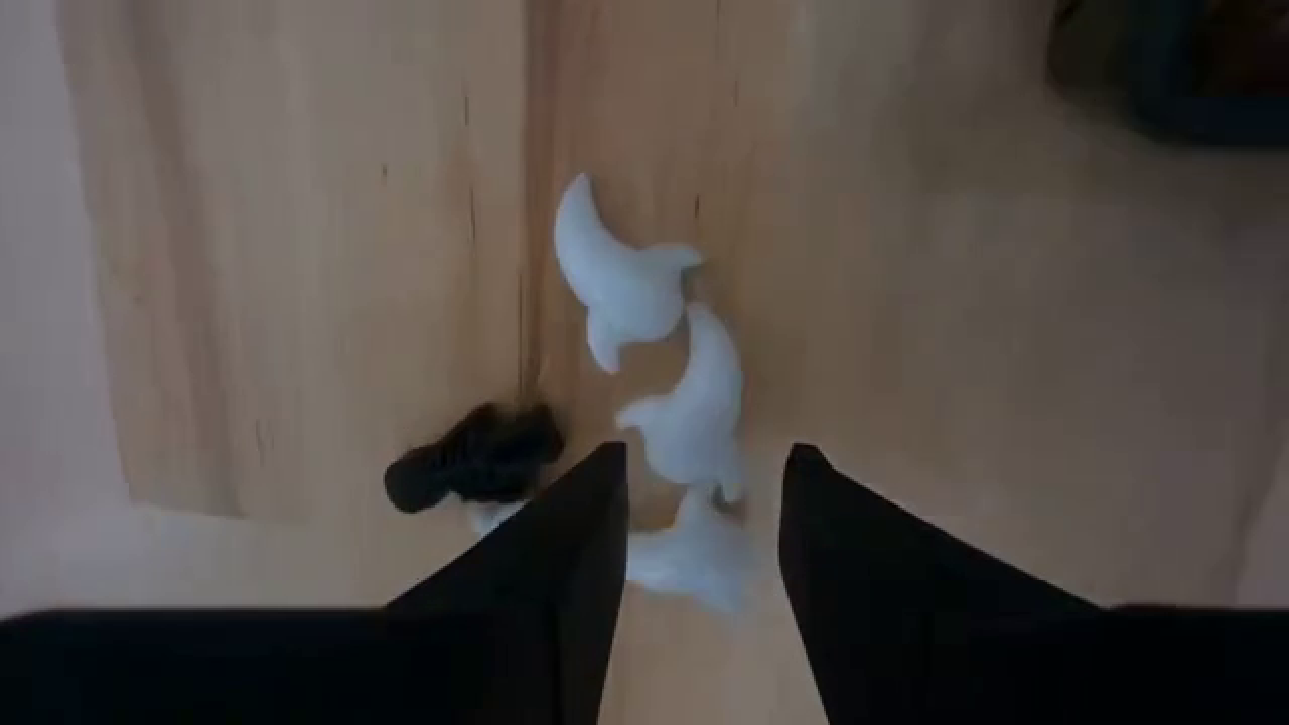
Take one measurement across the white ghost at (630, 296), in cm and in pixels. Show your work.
Real span ≈ 2.4 cm
Opposite edges: (557, 247), (674, 326)
Span in pixels = √((674 - 557)² + (326 - 247)²) = 141 px
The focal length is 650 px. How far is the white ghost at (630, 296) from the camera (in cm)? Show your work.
Distance = focal length · real span / span in pixels = 650 · 2.4 / 141 = 11.1 cm
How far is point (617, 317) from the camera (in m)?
0.115
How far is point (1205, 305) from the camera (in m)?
0.105
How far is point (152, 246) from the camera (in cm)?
12.7
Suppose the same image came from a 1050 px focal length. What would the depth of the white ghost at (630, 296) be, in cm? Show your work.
Distance = focal length · real span / span in pixels = 1050 · 2.4 / 141 = 17.9 cm
